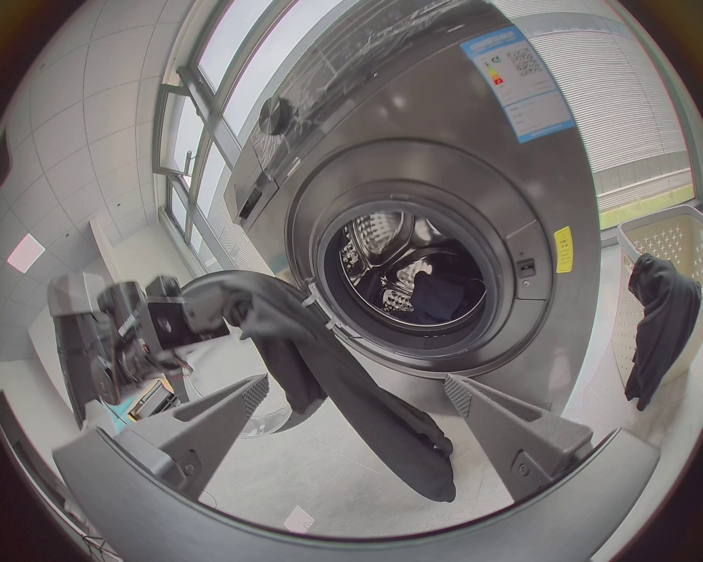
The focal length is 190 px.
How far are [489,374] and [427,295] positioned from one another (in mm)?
228

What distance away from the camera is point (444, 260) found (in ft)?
1.708

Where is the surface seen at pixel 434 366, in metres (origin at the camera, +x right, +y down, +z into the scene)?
(0.176, 0.184, 0.364)

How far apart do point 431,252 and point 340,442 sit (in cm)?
69.1

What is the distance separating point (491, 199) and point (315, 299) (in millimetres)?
375

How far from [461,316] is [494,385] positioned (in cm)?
16.2

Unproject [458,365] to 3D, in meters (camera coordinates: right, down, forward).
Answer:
(0.211, 0.168, 0.325)

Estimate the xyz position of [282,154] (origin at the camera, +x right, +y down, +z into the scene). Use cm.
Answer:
(-10.3, -18.5, 24.1)

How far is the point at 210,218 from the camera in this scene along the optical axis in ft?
7.055

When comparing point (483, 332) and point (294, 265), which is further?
point (294, 265)

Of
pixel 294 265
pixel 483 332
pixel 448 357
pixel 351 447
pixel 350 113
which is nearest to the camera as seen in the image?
pixel 350 113

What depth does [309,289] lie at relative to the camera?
0.434m

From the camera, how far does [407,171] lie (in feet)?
0.634

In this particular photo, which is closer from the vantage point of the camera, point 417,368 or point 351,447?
point 417,368

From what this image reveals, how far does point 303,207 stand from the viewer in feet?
0.980

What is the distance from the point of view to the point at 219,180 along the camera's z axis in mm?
1567

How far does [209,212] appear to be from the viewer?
6.789ft

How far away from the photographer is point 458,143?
0.144 metres

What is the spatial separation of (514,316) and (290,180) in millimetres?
386

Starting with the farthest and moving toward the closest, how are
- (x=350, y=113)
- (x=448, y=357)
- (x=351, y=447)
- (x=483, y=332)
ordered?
(x=351, y=447), (x=448, y=357), (x=483, y=332), (x=350, y=113)

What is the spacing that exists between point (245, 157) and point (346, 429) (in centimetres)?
82.5

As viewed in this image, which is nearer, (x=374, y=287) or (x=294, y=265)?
(x=294, y=265)

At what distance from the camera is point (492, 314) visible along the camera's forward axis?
22.7cm
